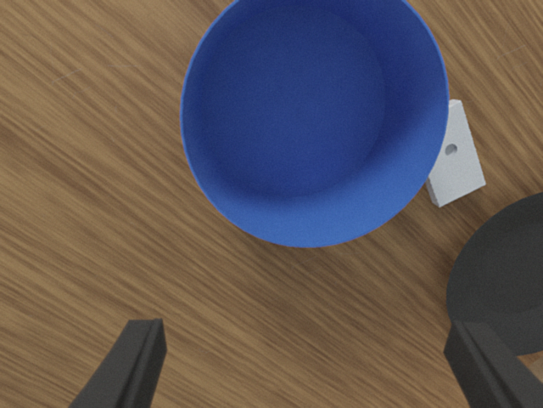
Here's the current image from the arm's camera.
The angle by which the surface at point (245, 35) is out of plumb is 90 deg.
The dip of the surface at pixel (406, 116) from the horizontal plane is 87 deg.
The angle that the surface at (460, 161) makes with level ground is 0 deg.
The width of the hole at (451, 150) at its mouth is 1.1 cm.
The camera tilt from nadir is 21 deg.
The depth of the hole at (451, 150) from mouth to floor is 0.5 cm.
